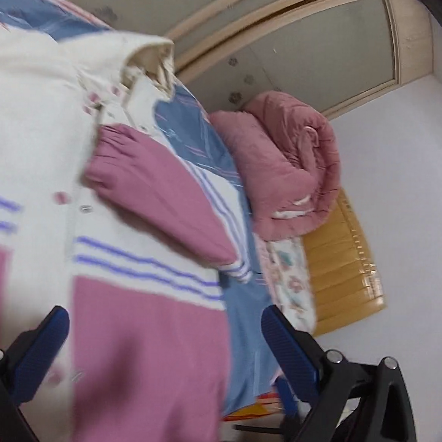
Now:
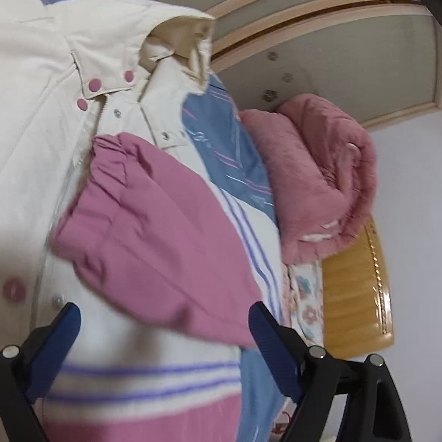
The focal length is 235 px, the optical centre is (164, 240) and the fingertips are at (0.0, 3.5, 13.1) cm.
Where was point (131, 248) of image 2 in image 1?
[130, 182]
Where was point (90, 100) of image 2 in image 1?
[91, 108]
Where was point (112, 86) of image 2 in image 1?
[105, 97]
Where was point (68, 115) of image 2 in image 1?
[81, 115]
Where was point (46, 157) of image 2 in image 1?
[72, 137]
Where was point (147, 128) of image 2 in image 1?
[130, 124]
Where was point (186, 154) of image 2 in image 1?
[159, 142]
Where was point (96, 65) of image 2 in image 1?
[94, 83]
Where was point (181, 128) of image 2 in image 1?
[155, 125]
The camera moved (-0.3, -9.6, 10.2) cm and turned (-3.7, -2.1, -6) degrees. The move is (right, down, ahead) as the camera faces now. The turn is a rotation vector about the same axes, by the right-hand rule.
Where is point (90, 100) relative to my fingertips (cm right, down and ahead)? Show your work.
Match in image 1: (91, 108)
Lens distortion: noticeable, but triangulation still works here
With the camera's turn undone = (91, 108) rotated by (3.7, 2.1, 6) degrees = (113, 82)
Disparity in x = 113 - 90 = 23 px
Pixels from centre = 113 - 164 = -51 px
Depth = (focal length * move right - pixels from centre * move ahead) / disparity = (235 * (-0.3) - (-51) * 10.2) / 23 = (-70.5 - (-520.2)) / 23 = 449.7 / 23 = 19.6 cm
Right of the camera ≈ -7.4 cm
Down from the camera ≈ -13.9 cm
From the fingertips = (right, down, depth) - fingertips = (-7.4, -13.9, 19.6) - (0.0, 3.5, 13.1) = (-7.4, -17.4, 6.5) cm
Between the fingers? no
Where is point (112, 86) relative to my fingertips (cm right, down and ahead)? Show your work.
Match in image 1: (105, 97)
Lens distortion: too large to triangulate
Depth ≈ 21.0 cm
Right of the camera ≈ -5.6 cm
Down from the camera ≈ -16.6 cm
From the fingertips = (right, down, depth) - fingertips = (-5.6, -16.6, 21.0) - (0.0, 3.5, 13.1) = (-5.6, -20.1, 7.9) cm
Between the fingers? no
